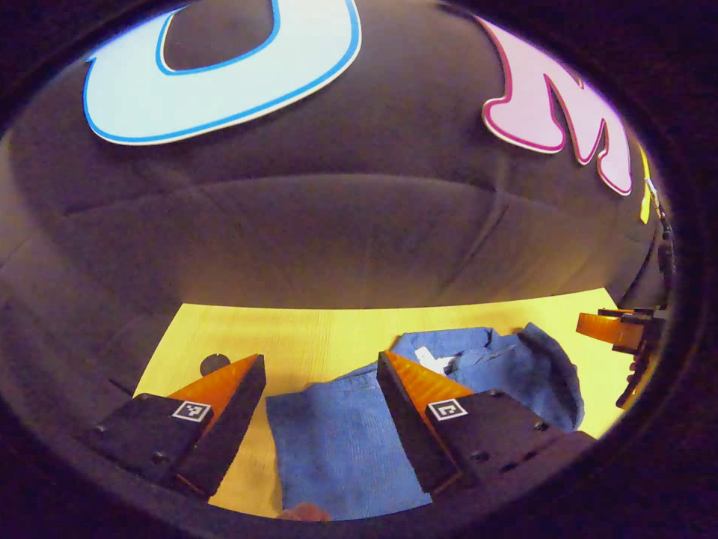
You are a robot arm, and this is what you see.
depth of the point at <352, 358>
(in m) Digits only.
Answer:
0.353
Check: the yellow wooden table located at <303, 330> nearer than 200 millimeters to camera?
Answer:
No.
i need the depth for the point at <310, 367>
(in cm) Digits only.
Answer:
34.0
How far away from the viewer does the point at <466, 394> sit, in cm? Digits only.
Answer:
8.8
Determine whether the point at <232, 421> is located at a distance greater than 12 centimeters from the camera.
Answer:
No.
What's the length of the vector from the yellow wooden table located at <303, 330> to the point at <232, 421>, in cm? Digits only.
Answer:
31.8
